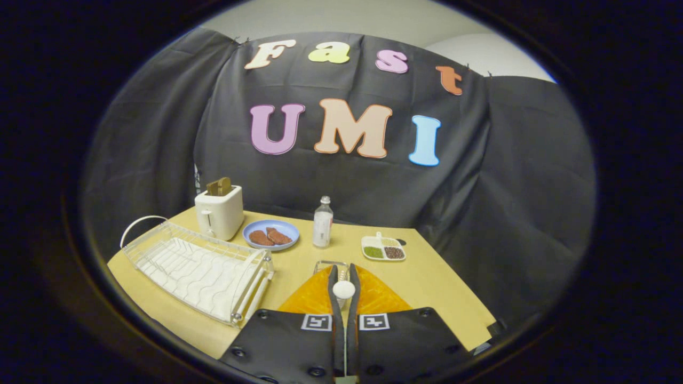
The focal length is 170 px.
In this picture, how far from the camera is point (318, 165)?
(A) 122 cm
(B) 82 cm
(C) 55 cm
B
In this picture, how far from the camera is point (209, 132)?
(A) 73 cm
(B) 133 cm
A
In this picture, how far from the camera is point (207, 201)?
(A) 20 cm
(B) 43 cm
B
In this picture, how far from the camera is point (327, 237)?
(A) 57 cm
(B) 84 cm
A
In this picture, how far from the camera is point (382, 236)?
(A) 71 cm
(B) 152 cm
A
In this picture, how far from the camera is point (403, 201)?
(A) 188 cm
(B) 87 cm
B
